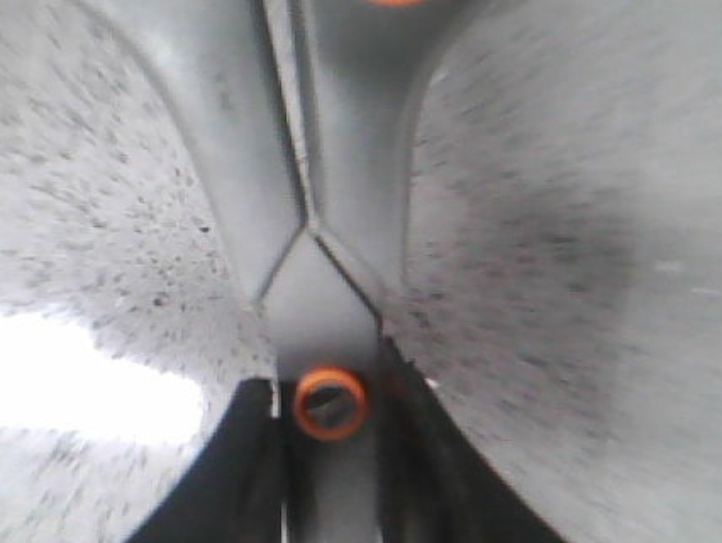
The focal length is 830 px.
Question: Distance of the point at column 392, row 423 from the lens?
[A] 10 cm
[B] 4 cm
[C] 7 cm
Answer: A

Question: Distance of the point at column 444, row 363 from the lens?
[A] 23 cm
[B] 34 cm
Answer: A

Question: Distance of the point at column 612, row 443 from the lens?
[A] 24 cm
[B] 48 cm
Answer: A

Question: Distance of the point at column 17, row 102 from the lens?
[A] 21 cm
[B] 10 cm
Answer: A

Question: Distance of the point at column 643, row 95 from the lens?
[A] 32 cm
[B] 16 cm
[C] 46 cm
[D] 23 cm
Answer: D

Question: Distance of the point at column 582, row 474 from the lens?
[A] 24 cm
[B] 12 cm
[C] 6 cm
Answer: A

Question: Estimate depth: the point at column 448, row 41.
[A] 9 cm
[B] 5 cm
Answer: A

